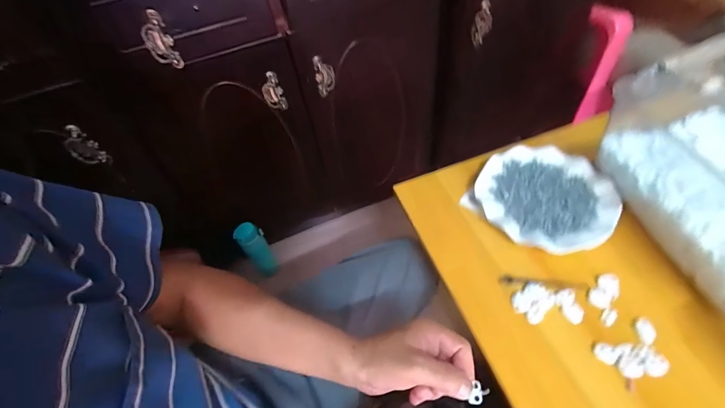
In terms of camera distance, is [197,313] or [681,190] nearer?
[197,313]

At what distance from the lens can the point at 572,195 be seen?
47.5cm

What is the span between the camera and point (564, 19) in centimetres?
81.5

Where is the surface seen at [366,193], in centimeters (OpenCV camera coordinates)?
(1.4, -3.6, 111.9)

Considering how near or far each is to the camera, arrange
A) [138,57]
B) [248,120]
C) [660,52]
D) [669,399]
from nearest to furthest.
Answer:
[669,399] → [138,57] → [248,120] → [660,52]

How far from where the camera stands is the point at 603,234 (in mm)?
434

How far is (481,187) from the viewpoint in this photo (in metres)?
0.497

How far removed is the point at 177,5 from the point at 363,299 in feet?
1.760

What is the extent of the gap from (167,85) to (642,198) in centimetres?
75.0

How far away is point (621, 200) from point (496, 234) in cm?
17.1

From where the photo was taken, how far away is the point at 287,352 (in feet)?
1.137

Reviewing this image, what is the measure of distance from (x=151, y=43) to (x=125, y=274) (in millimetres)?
412

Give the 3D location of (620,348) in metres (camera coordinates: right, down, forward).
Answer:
(0.291, 0.163, 0.368)

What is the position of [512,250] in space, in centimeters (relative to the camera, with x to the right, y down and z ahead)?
(20.6, 6.4, 44.6)

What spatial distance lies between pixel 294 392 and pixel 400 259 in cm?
22.8

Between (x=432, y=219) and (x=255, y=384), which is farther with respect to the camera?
(x=432, y=219)

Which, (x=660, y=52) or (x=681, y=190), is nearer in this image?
(x=681, y=190)

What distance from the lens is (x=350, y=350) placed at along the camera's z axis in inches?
12.81

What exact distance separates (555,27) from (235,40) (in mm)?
776

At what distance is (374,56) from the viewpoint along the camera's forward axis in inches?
31.50

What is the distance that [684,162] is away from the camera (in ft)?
1.407

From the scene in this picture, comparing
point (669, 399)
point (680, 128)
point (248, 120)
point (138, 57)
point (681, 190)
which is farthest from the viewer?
point (248, 120)

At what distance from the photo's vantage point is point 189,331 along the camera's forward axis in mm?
347
